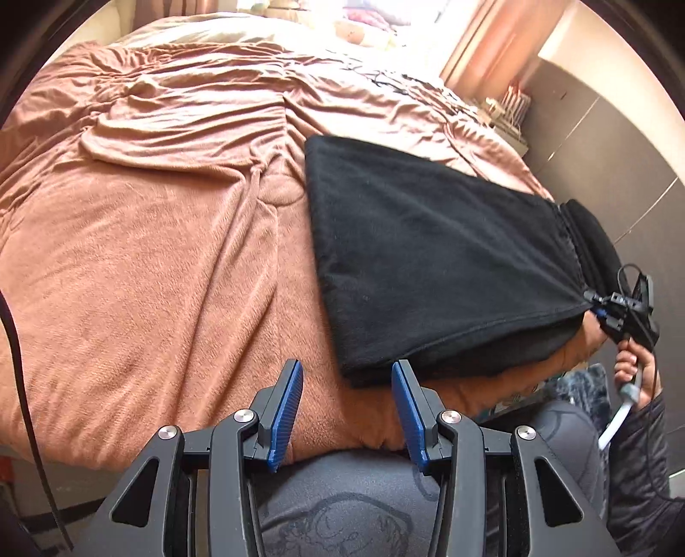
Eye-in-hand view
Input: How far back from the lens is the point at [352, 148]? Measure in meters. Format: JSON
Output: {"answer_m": 0.290}
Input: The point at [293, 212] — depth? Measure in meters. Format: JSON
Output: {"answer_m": 0.242}
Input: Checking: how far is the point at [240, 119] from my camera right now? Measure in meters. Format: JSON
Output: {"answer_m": 0.299}
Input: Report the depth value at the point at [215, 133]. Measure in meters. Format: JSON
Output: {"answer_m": 0.277}
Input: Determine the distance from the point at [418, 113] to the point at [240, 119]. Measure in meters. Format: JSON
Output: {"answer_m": 0.415}
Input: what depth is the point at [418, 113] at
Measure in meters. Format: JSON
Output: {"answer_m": 0.492}
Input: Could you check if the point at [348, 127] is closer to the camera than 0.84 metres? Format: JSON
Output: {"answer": true}
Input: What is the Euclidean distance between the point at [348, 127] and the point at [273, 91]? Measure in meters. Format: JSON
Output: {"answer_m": 0.192}
